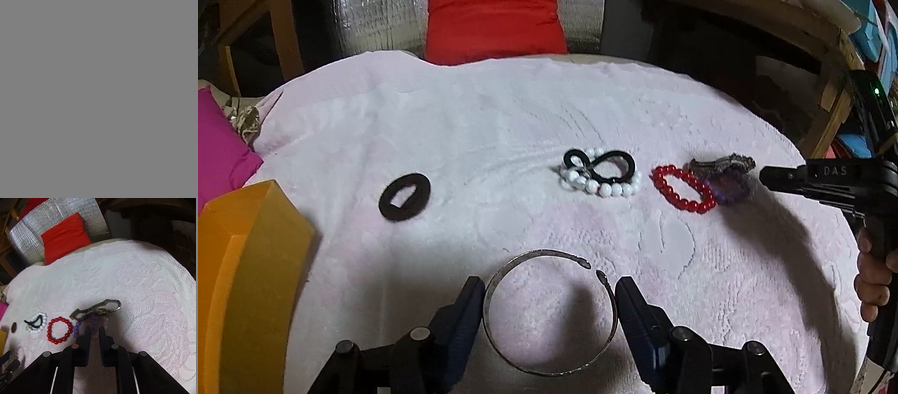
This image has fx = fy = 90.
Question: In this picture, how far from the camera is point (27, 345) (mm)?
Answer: About 158 millimetres

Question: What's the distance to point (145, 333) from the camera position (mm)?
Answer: About 117 millimetres

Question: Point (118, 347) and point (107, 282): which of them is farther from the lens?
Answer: Point (107, 282)

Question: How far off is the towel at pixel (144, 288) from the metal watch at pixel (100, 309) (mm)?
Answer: About 96 millimetres

